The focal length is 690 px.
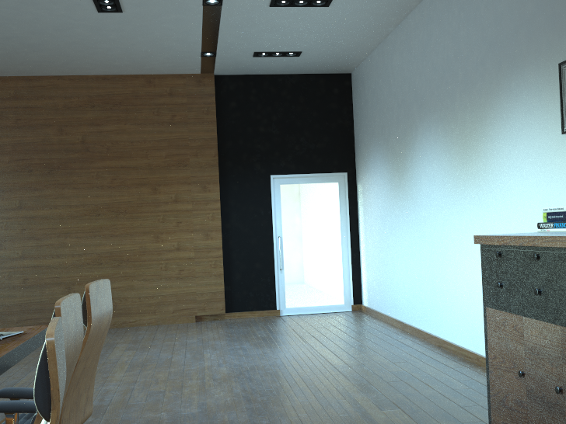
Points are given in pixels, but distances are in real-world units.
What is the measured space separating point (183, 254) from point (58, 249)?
1.78 meters

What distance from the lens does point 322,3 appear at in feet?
24.2

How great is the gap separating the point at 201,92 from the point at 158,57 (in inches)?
46.9

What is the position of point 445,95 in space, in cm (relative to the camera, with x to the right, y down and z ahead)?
(162, -116, 684)

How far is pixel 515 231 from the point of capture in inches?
215

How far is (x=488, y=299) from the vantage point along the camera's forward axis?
4.26m

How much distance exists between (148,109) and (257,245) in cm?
258

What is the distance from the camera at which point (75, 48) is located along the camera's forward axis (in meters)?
8.73

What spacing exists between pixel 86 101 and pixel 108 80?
0.44m

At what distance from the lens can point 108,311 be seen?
3481mm

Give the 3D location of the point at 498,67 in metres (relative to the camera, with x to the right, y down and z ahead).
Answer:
(1.77, -1.18, 5.65)

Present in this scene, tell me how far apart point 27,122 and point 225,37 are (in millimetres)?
3451

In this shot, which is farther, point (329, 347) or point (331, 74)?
point (331, 74)

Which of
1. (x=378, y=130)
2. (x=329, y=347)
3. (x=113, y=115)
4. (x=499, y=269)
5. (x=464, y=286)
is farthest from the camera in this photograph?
(x=113, y=115)

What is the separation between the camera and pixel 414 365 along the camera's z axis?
6.38 meters

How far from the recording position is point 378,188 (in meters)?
9.49

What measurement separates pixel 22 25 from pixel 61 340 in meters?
6.74

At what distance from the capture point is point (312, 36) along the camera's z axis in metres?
8.65

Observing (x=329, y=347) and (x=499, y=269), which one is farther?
(x=329, y=347)

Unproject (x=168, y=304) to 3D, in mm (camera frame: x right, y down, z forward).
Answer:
(-1697, 1377, 10214)

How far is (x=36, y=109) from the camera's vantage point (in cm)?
1007

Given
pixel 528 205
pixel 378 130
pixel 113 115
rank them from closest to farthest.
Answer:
1. pixel 528 205
2. pixel 378 130
3. pixel 113 115
